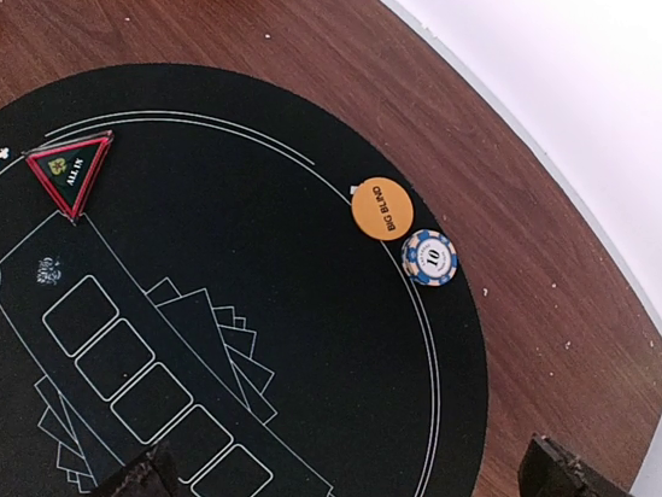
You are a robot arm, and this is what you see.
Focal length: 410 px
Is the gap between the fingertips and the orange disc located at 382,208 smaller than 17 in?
yes
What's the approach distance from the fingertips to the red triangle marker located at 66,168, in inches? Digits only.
6.6
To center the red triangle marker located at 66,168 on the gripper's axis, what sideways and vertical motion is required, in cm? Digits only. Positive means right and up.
-19.1, 4.8
